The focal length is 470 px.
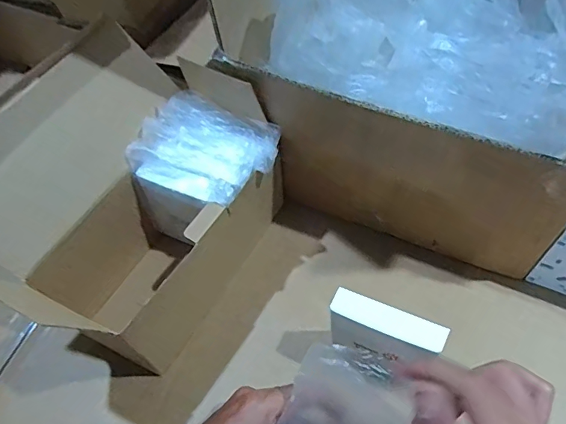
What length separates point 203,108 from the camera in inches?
16.82

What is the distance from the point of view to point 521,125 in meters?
0.343

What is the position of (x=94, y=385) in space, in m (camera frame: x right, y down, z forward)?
(-0.162, 0.152, 0.399)

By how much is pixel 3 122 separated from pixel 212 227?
163 millimetres

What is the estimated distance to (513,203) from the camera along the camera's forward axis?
35.9cm

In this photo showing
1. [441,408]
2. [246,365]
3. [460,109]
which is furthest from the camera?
[246,365]

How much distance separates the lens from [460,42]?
44.8 centimetres

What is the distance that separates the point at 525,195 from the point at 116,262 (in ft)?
1.141

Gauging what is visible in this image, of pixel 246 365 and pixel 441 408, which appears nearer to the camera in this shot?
pixel 441 408

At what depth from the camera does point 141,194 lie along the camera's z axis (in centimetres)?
42.9

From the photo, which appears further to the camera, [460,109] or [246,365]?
[246,365]

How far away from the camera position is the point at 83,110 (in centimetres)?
41.8

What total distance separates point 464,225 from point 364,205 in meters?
0.097

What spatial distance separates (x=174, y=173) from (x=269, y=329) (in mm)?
157

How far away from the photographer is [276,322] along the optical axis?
0.419 meters

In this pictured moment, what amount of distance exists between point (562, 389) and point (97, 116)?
1.514 feet

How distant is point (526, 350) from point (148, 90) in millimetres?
421

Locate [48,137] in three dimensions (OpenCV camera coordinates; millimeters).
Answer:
(-179, -53, 393)

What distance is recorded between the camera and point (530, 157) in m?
0.323

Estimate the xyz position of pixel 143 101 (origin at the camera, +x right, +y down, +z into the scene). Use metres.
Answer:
(-0.128, -0.098, 0.476)

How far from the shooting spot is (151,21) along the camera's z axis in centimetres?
52.3

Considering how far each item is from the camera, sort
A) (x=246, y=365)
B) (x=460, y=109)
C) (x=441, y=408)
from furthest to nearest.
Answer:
(x=246, y=365)
(x=460, y=109)
(x=441, y=408)
